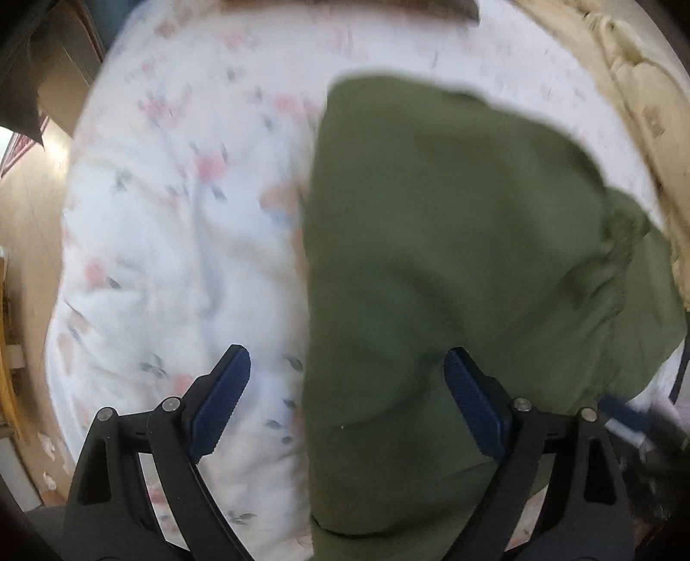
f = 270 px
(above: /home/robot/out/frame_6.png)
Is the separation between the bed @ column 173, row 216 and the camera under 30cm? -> yes
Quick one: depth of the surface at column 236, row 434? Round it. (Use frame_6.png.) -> 12cm
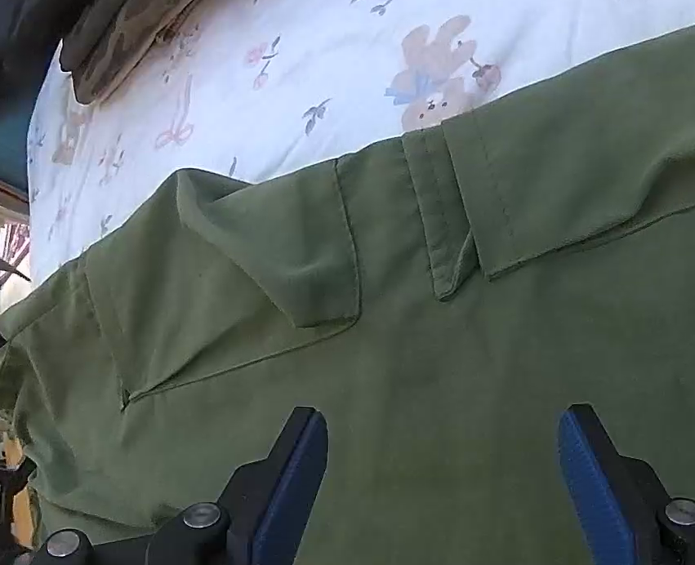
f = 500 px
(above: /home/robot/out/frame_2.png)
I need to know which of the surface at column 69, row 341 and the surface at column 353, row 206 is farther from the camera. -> the surface at column 69, row 341
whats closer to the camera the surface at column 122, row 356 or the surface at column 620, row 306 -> the surface at column 620, row 306
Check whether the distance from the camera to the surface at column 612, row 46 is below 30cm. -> yes
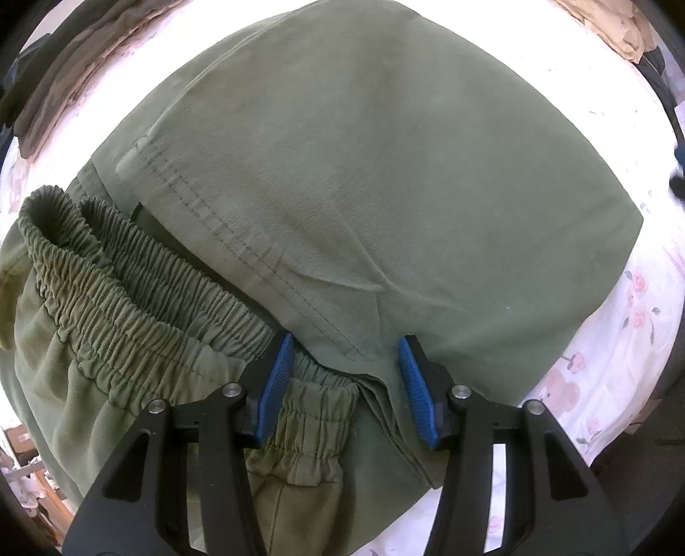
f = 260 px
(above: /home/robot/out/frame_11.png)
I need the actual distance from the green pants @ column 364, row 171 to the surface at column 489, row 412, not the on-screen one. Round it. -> 10cm
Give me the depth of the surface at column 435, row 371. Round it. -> 9cm
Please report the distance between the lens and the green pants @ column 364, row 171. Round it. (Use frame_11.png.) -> 10cm
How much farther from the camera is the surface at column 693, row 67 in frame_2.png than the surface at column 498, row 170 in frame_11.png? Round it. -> 3cm
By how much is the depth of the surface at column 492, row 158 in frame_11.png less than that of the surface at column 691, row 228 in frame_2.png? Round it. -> 3cm
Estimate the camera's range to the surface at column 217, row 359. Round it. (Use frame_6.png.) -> 12cm
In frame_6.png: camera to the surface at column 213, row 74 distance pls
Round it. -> 14cm
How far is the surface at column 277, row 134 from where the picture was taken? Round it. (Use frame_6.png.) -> 14cm
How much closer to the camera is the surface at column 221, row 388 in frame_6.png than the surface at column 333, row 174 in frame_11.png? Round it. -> 2cm
